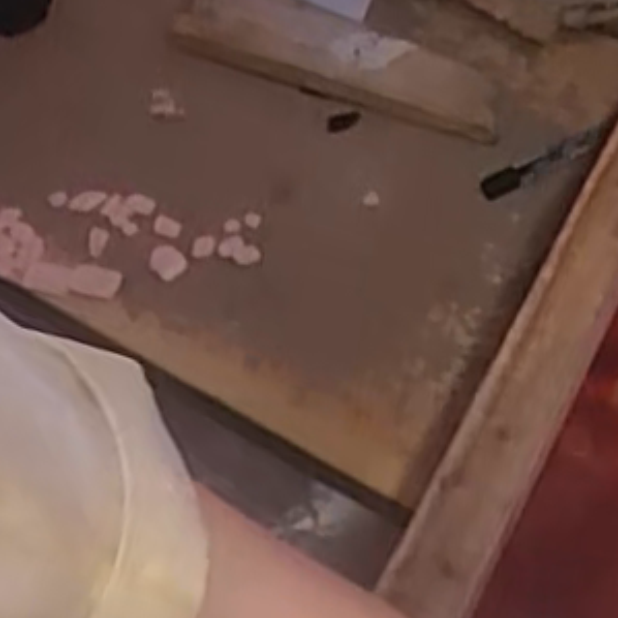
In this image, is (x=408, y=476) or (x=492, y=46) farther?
(x=492, y=46)

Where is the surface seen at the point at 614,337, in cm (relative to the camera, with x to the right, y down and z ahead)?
(13.3, 1.3, 54.9)

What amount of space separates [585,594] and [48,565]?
0.26m

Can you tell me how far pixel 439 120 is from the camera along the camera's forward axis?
831 mm

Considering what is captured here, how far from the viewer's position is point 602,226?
22.09 inches

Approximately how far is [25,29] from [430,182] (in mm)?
330

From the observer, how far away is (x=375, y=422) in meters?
0.73

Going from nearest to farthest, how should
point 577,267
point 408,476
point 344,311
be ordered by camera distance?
point 577,267, point 408,476, point 344,311

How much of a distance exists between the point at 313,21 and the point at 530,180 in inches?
7.71

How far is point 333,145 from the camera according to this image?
84.1 centimetres

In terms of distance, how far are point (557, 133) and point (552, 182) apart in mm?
57

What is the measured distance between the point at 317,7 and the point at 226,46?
7.0 cm

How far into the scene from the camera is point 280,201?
83.2 cm

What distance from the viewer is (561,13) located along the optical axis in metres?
0.83

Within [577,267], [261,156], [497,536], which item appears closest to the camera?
[497,536]

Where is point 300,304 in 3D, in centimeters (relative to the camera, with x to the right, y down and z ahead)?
(-0.5, -0.3, 77.4)

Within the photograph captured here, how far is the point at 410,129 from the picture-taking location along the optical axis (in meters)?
0.83

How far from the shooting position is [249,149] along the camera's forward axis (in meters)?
0.85

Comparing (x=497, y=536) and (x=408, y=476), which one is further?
(x=408, y=476)

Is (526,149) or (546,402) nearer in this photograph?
(546,402)

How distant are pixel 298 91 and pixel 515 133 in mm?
150

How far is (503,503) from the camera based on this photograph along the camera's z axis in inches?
19.51

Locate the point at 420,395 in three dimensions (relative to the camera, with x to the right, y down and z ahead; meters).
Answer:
(0.064, 0.049, 0.731)
